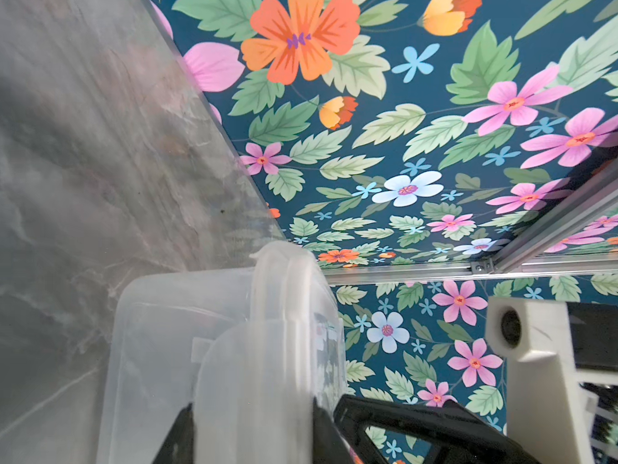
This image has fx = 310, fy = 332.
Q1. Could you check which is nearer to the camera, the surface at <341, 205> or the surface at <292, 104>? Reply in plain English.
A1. That would be the surface at <292, 104>.

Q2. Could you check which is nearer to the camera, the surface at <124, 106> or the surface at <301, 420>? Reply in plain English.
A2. That would be the surface at <301, 420>.

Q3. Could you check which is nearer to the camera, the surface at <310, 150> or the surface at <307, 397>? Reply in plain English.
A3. That would be the surface at <307, 397>.

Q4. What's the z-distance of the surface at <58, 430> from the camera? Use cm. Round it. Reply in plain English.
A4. It's 8 centimeters away.

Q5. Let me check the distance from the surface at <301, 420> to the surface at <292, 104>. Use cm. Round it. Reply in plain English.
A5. approx 25 centimeters

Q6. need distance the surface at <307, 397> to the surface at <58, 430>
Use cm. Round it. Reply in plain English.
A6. Close to 8 centimeters.

